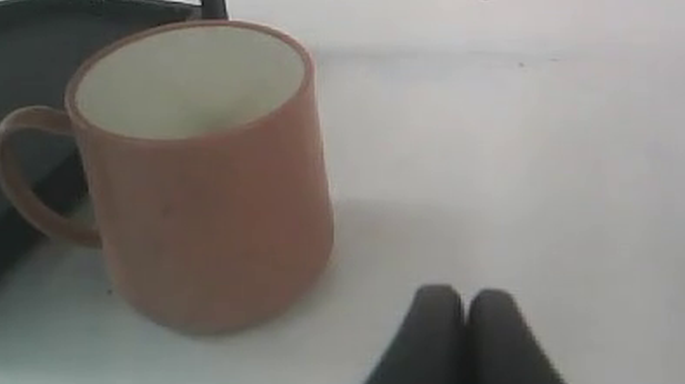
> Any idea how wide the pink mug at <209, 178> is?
11.3 centimetres
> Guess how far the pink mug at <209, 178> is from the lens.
27.9 centimetres
